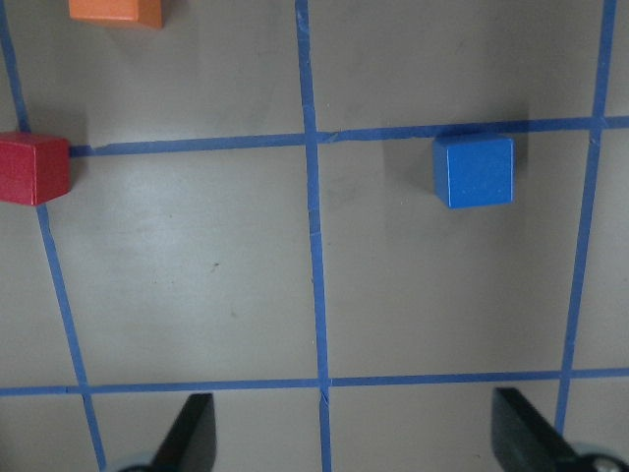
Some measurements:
- Find the gripper-frame vertical offset from the pointing axis to the blue block at <475, 164>.
A. up: 0.093m B. down: 0.093m
- A.
- How far sideways must you move the gripper to be aligned with the blue block at <475, 164>?
A. left: 0.105m B. right: 0.105m
- B.
- How far forward until the jaws are level with the blue block at <475, 164>?
A. 0.332m B. 0.110m C. 0.576m D. 0.192m
- D.
- Along the approach axis only, how far from the fingertips to the red block at <33, 159>?
A. 0.329m B. 0.543m C. 0.121m D. 0.199m
- D.
- Please tell me how far I should go up or down in the end effector's frame to center on the red block at <33, 159>.
A. up: 0.097m B. down: 0.097m
- A.
- How much do the fingers need to go left or right to get in line with the red block at <33, 159>?
A. left: 0.232m B. right: 0.232m
- A.
